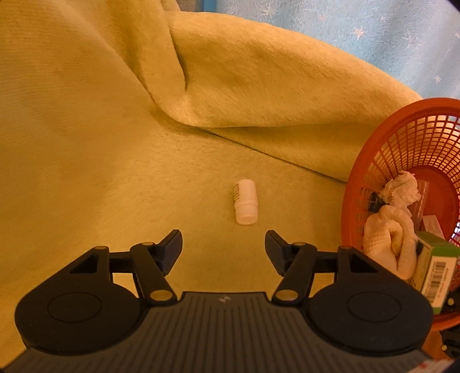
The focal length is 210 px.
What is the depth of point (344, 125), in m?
0.233
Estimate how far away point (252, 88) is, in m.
0.230
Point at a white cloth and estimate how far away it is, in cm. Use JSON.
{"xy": [389, 244], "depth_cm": 16.0}
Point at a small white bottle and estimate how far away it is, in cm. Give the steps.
Position in the image: (245, 205)
Opposite edges: (244, 178), (247, 225)
Size in the image = sqrt((247 - 244)^2 + (225 - 178)^2) = 47 px
True size: about 5.4 cm
Depth = focal length * true size / size in the image = 210 * 5.4 / 47 = 24.1 cm
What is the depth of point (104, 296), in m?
0.056
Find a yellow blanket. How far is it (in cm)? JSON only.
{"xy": [86, 144], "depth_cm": 17.7}
